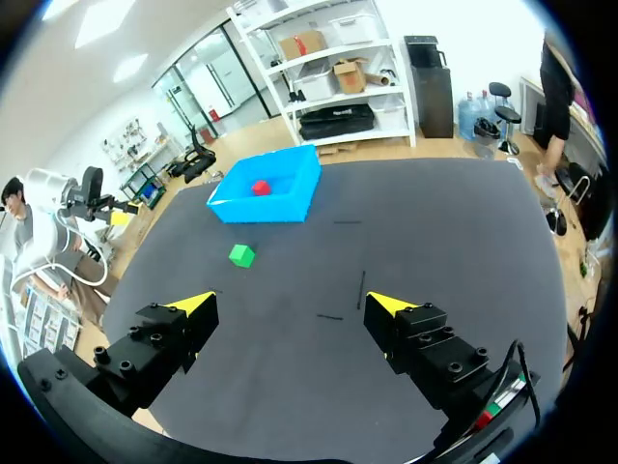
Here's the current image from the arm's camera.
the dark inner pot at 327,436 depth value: not in this picture
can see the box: yes
